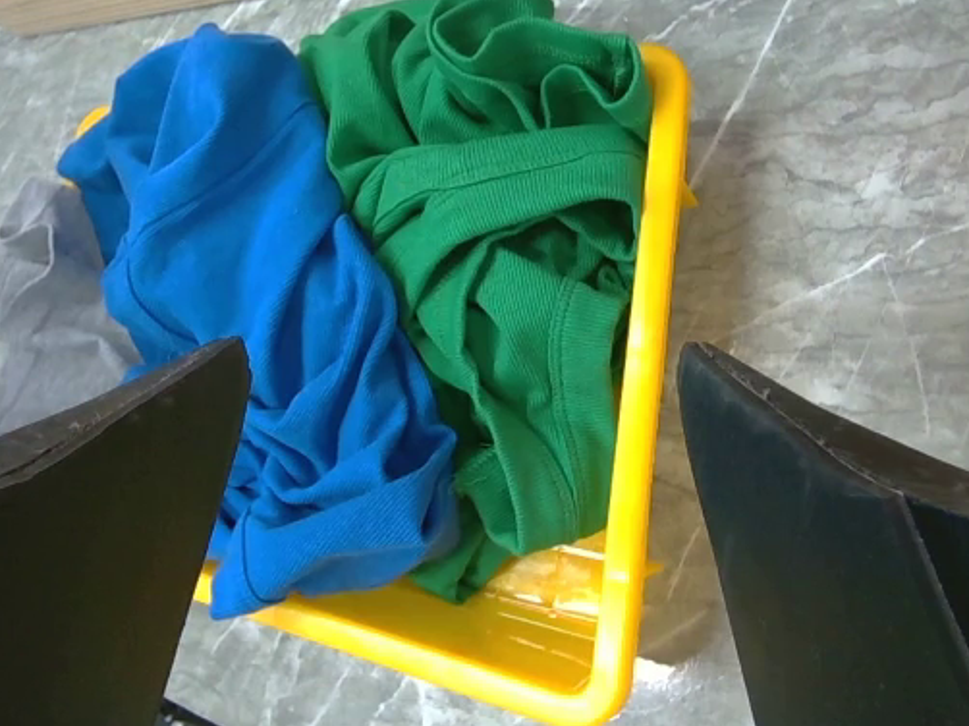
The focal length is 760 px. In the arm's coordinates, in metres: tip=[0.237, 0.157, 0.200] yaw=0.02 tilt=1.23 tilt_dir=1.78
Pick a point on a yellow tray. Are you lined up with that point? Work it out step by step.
Yellow tray: at (541, 645)
Going straight down, the gripper lands at: (660, 424)
Error right in the picture ≈ -0.063 m
Error up in the picture ≈ -0.079 m
Picture right, in the arm's axes = (cos(yaw), sin(yaw)) = (cos(0.02), sin(0.02)) = (1.000, 0.020)
Picture up, in the arm's axes = (-sin(yaw), cos(yaw)) = (-0.020, 1.000)
Move = error right × picture right + error up × picture up = -0.063 × (1.000, 0.020) + (-0.079) × (-0.020, 1.000) = (-0.061, -0.080) m
New position = tip + move = (0.237, 0.157) + (-0.061, -0.080) = (0.176, 0.077) m
Length of the move = √((-0.061)² + (-0.080)²) = 0.101 m
Lined up (within 0.02 m)? 0.101 ≥ 0.02, so no
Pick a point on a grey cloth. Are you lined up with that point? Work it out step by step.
Grey cloth: at (35, 284)
Going straight down, the gripper lands at: (660, 424)
Error right in the picture ≈ -0.341 m
Error up in the picture ≈ 0.090 m
Picture right, in the arm's axes = (cos(yaw), sin(yaw)) = (cos(0.02), sin(0.02)) = (1.000, 0.020)
Picture up, in the arm's axes = (-sin(yaw), cos(yaw)) = (-0.020, 1.000)
Move = error right × picture right + error up × picture up = -0.341 × (1.000, 0.020) + 0.090 × (-0.020, 1.000) = (-0.343, 0.083) m
New position = tip + move = (0.237, 0.157) + (-0.343, 0.083) = (-0.106, 0.240) m
Length of the move = √((-0.343)² + 0.083²) = 0.353 m
Lined up (within 0.02 m)? 0.353 ≥ 0.02, so no
